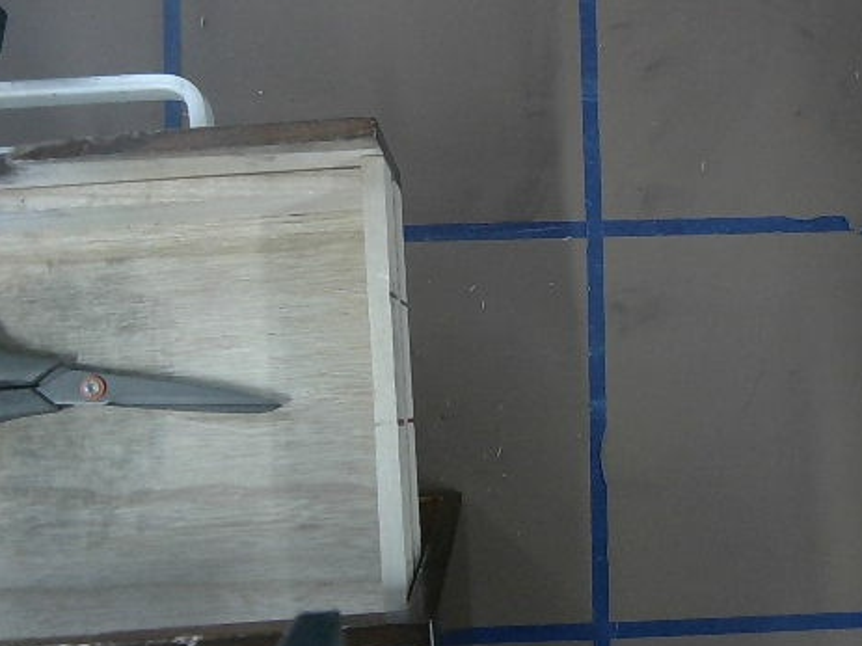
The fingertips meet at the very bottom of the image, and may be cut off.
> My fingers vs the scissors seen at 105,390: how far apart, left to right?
Left by 201 mm.
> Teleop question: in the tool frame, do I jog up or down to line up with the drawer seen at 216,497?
Down.
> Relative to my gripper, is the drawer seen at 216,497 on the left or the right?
Left.
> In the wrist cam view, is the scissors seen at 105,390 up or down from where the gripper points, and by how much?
Up by 3 mm.
